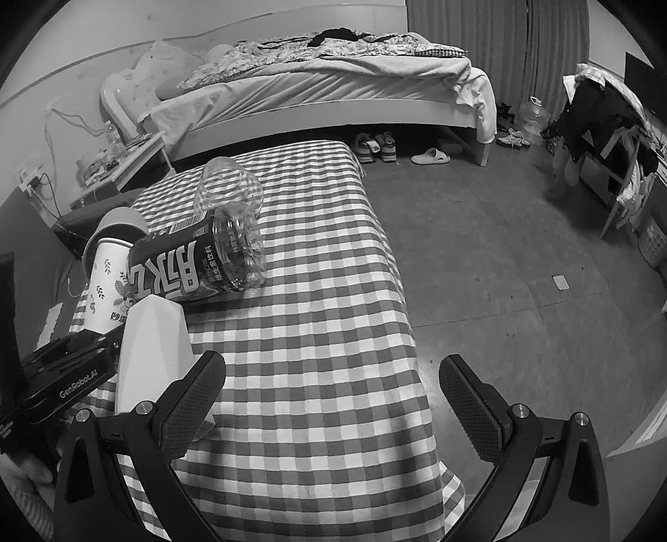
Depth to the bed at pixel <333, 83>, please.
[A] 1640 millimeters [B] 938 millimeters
B

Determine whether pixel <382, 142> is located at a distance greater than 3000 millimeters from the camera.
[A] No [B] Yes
A

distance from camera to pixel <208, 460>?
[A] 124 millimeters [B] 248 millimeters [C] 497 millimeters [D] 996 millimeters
A

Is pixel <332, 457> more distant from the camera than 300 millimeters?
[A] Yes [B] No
B

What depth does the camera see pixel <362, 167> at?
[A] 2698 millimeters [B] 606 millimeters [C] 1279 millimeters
C

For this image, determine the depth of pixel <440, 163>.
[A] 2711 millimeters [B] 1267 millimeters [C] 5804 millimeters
B

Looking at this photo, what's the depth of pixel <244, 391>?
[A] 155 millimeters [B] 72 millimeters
A

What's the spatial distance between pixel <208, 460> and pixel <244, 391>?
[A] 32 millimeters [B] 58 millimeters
B

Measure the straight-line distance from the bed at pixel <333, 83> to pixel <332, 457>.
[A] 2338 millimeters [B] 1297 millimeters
B

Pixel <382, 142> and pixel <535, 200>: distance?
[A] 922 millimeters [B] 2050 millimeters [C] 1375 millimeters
A

